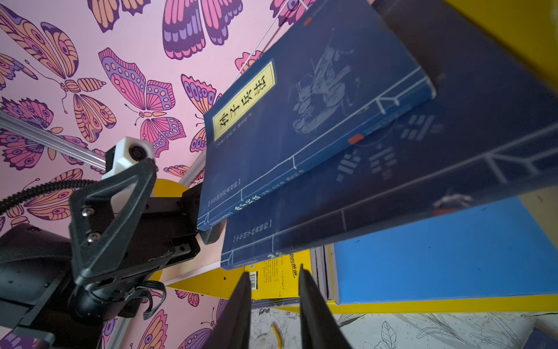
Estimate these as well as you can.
Swinging the camera left or right: which one points it more away from the blue board at (x=479, y=252)? Left.
Suppose a cable pulls the navy book at (x=338, y=78) and the yellow title label at (x=262, y=83) toward the lens at the same speed. Does the navy book at (x=338, y=78) arrive first? Yes.
Subtracting the camera distance of the navy book at (x=338, y=78) from that of the yellow title label at (x=262, y=83), is the result positive or negative? Positive.
